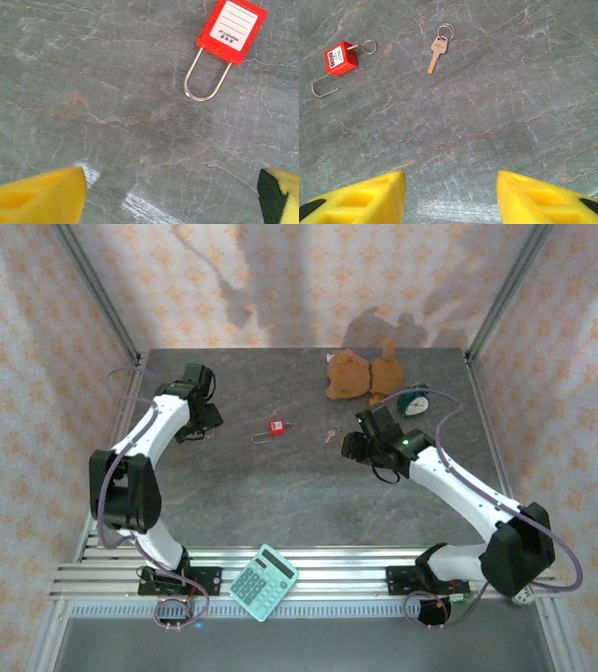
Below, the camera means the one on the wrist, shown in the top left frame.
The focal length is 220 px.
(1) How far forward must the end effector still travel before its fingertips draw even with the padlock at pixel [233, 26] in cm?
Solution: 10.8 cm from the fingertips.
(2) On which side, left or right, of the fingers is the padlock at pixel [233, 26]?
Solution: Right for the padlock at pixel [233, 26].
